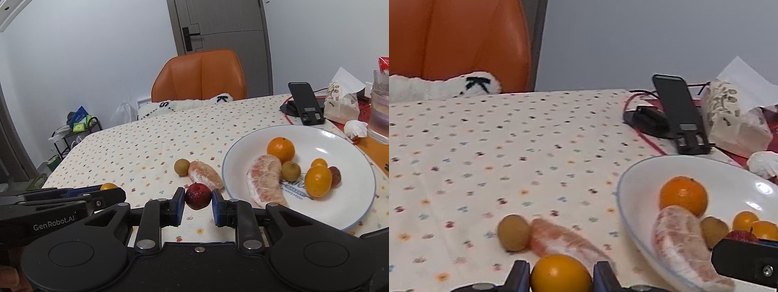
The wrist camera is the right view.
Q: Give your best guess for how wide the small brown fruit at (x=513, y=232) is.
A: 25 millimeters
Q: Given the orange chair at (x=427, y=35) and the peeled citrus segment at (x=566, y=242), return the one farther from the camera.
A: the orange chair
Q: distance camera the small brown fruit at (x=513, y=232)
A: 272 millimeters
